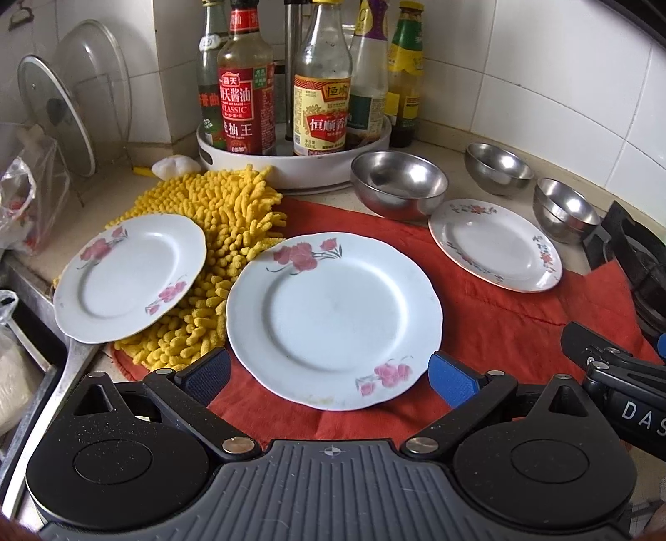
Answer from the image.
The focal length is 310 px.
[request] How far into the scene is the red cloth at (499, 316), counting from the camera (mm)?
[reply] 263 millimeters or so.
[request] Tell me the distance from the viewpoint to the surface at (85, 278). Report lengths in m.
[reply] Roughly 0.246 meters.
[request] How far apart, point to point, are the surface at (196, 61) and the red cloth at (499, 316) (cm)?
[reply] The distance is about 54.8 centimeters.
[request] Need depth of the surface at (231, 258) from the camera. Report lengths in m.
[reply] It's roughly 0.272 meters from the lens.
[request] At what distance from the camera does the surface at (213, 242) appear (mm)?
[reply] 291 millimeters, roughly.
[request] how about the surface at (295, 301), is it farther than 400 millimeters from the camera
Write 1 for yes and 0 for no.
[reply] 0
